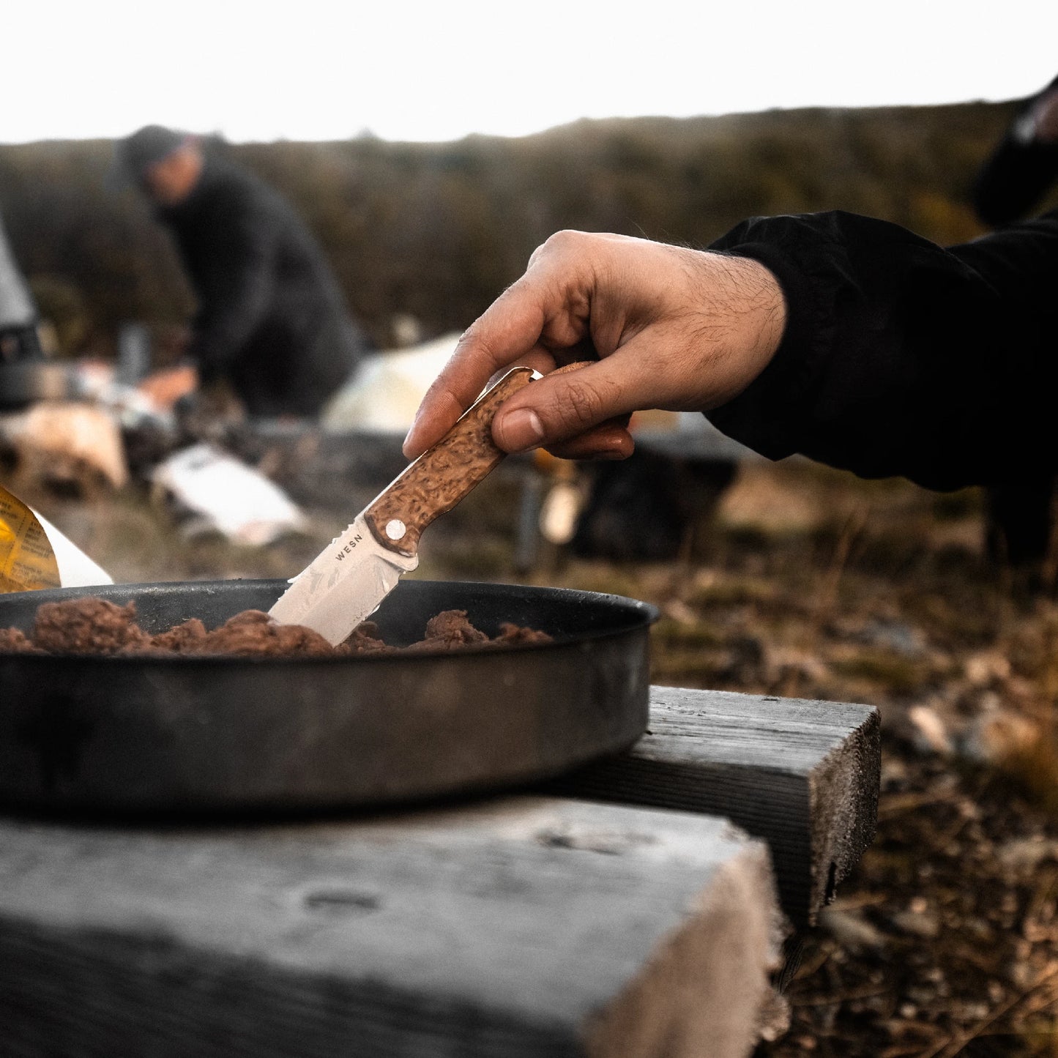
Q1. For this image, determine the depth of the knife.
A1. 61.1 centimeters

Q2. Report the depth value at the point at column 12, row 552.
A2. 70.5 centimeters

Q3. What is the Euclidean distance between the point at column 12, row 552 and the knife near column 396, row 523?
A3. 20.3 centimeters

Q4. At what distance from the camera does the point at column 501, row 322 appear?
A4. 63.5 centimeters

Q5. From the camera, how far is the point at column 906, row 458?
A5. 74.3 centimeters

Q6. How far away from the viewer does the point at column 539, row 400 sit?
A6. 61.7 centimeters

